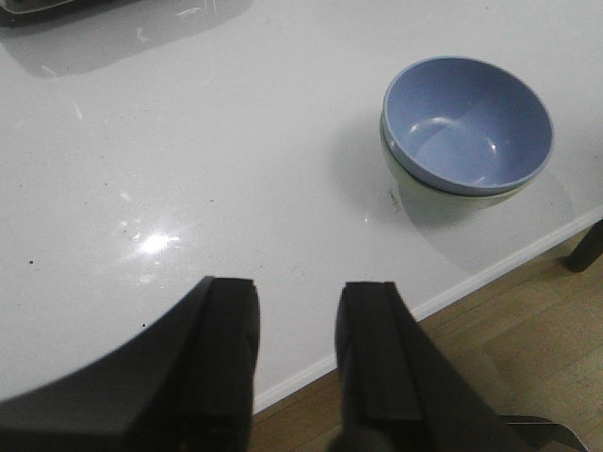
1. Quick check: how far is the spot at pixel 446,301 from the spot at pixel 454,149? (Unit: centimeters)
13.7
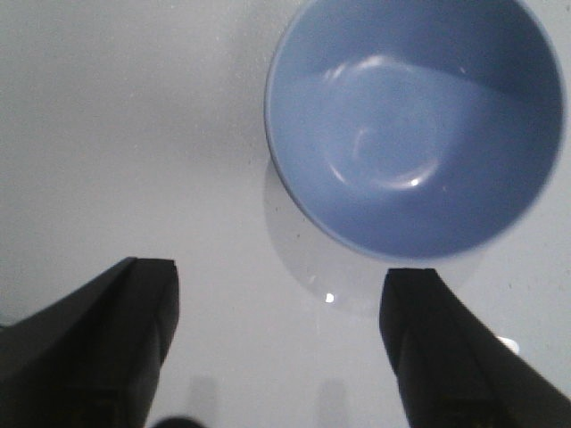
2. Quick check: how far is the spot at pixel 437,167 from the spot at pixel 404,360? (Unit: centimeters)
17.5
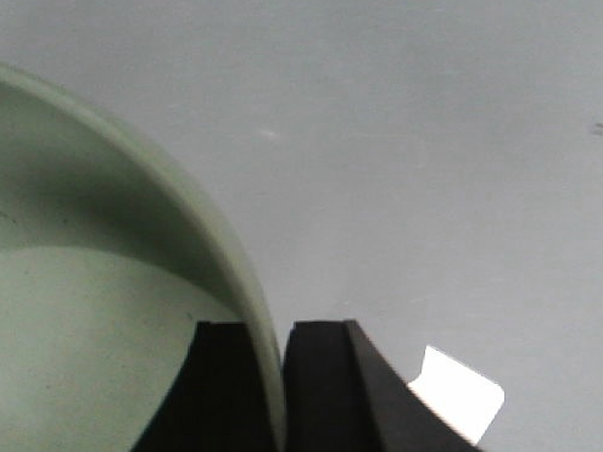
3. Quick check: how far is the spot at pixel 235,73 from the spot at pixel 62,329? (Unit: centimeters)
11.4
